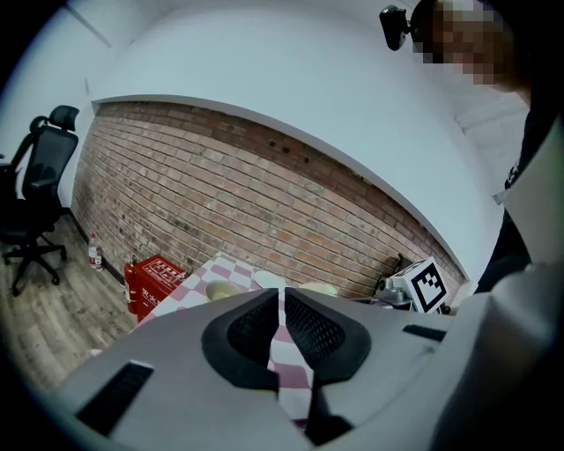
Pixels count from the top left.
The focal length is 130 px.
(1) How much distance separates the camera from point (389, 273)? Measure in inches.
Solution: 30.9 in.
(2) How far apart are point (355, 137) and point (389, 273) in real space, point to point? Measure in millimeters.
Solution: 918 mm.
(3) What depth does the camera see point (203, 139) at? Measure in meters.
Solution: 0.604 m.
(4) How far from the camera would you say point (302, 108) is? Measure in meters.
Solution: 0.482 m.
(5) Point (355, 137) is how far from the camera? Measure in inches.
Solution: 20.1 in.
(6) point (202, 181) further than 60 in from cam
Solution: No.
